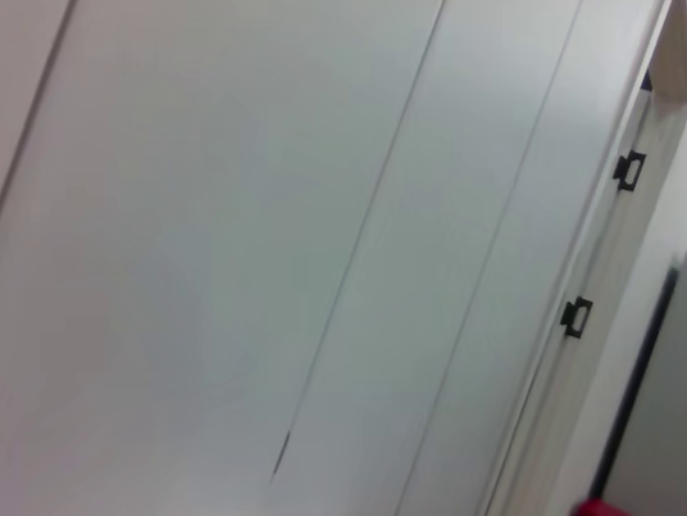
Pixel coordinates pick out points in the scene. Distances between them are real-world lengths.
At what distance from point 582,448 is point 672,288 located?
0.829 metres

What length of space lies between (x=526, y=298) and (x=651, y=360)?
1620 millimetres

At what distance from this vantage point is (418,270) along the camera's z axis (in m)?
0.840

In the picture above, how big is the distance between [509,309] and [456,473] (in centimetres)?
25.9

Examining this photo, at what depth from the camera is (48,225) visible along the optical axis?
42.4 cm

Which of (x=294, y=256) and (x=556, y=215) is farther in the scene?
(x=556, y=215)

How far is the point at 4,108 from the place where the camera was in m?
0.383

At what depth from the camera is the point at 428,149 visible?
2.544 feet

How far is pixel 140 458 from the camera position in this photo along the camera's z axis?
0.546 meters

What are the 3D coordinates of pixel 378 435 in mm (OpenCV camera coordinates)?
(40, 202, 884)

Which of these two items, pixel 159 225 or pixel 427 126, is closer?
pixel 159 225

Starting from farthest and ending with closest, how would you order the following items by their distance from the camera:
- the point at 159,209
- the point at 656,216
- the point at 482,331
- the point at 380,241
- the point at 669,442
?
1. the point at 669,442
2. the point at 656,216
3. the point at 482,331
4. the point at 380,241
5. the point at 159,209

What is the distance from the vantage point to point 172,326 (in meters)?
0.532

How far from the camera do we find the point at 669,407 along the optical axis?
255.0 cm

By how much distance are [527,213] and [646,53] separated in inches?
19.92

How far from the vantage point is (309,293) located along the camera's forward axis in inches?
26.25

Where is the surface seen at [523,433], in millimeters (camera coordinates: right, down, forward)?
(457, 446, 1987)

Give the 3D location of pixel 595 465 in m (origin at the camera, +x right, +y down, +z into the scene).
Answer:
(0.779, 0.642, 2.429)

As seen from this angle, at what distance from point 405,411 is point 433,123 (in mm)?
355

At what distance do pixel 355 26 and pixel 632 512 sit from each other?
7.596ft

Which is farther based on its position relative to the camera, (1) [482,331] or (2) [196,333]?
(1) [482,331]

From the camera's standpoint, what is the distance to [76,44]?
406mm

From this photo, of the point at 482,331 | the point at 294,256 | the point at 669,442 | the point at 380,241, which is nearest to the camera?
the point at 294,256
